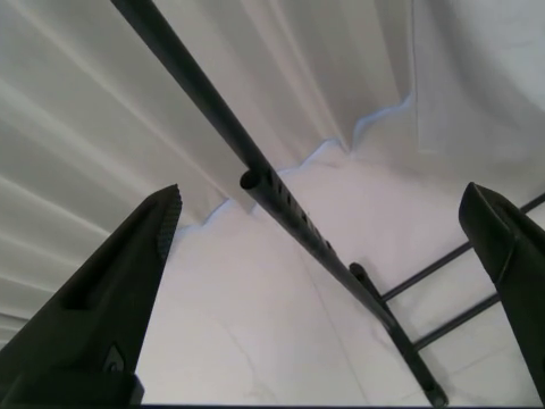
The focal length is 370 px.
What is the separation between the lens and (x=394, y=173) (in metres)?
1.140

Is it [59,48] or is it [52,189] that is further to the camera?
[52,189]

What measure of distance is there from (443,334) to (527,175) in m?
0.485

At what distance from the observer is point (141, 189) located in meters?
1.172

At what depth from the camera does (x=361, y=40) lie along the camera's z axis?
3.432 feet

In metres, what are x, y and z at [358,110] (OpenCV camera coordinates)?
(0.291, -0.316, 1.238)

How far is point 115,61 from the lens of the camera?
2.799ft

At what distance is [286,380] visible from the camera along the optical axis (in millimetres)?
980

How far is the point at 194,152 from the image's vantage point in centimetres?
108.1

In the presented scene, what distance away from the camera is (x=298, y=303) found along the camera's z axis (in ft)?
3.508

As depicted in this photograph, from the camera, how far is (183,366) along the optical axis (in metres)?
1.138

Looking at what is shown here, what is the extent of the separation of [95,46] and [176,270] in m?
0.780

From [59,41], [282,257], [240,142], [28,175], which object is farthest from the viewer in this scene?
[282,257]

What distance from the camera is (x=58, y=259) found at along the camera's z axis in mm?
1194

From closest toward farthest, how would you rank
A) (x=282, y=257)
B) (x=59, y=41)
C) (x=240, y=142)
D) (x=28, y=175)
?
(x=240, y=142) → (x=59, y=41) → (x=28, y=175) → (x=282, y=257)

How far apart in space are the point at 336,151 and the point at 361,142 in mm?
90

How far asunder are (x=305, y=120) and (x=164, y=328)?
0.829 metres

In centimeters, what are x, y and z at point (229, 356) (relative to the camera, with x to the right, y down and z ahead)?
(-12.3, 44.4, 108.4)

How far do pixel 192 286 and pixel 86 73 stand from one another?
733 mm

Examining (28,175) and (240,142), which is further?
(28,175)

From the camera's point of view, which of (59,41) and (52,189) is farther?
(52,189)

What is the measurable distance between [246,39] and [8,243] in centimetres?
90.6

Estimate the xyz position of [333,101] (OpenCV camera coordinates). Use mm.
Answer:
(189, -317, 1137)
